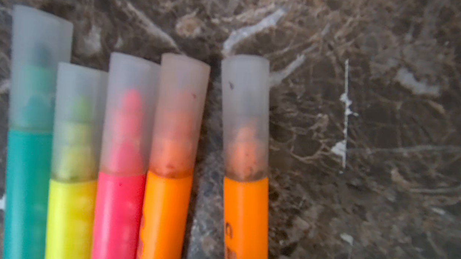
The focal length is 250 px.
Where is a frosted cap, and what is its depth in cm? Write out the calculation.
Position in the image: (132, 89)
Opposite edges: (105, 112), (154, 117)
Size in the image = √((154 - 105)² + (117 - 112)²) = 49 px
Real size ≈ 1.5 cm
Distance from the camera = focal length × real size / size in the image = 250 × 1.5 / 49 = 7.7 cm
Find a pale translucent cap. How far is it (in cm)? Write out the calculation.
Position in the image: (41, 47)
Opposite edges: (34, 131), (43, 12)
Size in the image = √((43 - 34)² + (131 - 12)²) = 119 px
Real size ≈ 3.7 cm
Distance from the camera = focal length × real size / size in the image = 250 × 3.7 / 119 = 7.8 cm
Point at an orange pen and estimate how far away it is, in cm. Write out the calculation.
Position in the image: (184, 72)
Opposite edges: (143, 213), (186, 218)
Size in the image = √((186 - 143)² + (218 - 213)²) = 43 px
Real size ≈ 1.4 cm
Distance from the camera = focal length × real size / size in the image = 250 × 1.4 / 43 = 8.1 cm
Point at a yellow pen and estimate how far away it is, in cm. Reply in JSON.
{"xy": [81, 81], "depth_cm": 7.9}
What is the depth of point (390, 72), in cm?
8.5
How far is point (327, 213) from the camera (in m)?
0.092
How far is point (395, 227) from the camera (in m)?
0.092
